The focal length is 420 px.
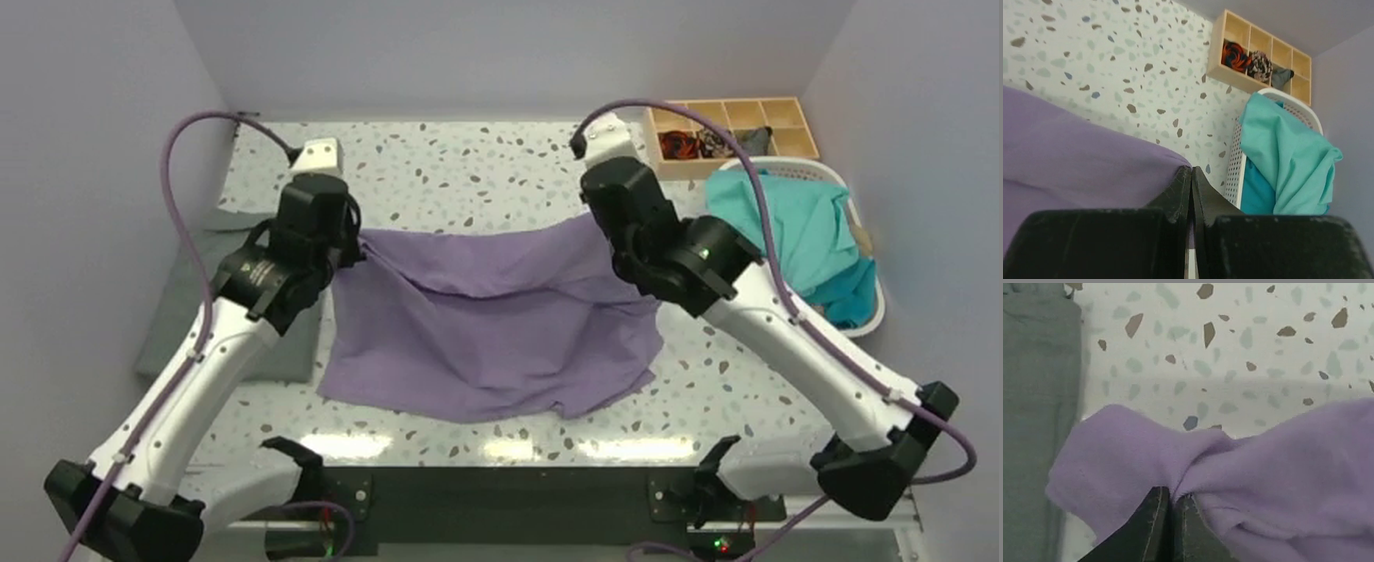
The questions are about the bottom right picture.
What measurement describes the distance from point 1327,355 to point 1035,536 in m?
0.32

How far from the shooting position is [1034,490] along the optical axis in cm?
36.1

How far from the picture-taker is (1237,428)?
0.40m

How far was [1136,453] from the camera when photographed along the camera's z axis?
149 millimetres

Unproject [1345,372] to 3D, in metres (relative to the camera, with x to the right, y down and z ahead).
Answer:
(0.157, -0.049, 0.410)

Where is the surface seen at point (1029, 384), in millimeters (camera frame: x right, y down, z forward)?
(-142, -33, 371)

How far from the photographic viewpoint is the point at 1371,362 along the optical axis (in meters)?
0.41

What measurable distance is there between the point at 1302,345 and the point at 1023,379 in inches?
10.48

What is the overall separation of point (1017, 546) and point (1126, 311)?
23.9cm

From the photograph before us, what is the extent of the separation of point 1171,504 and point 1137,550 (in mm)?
40

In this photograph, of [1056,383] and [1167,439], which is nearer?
[1167,439]

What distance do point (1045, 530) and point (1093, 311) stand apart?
21.1 centimetres

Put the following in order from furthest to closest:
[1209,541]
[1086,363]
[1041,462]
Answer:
[1086,363] → [1041,462] → [1209,541]

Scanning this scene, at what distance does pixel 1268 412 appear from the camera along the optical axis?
1.311 feet

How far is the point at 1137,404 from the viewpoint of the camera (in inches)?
15.59

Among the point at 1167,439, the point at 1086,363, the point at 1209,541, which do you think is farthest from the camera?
the point at 1086,363

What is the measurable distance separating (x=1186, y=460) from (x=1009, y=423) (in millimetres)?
270

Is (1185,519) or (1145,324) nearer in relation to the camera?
(1185,519)

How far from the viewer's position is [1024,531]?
0.36 metres

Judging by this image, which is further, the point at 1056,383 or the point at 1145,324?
the point at 1145,324

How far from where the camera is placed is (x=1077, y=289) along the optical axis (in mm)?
412

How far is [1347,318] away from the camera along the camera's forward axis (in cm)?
42.0

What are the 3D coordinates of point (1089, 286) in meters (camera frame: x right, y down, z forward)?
(-0.098, -0.134, 0.413)
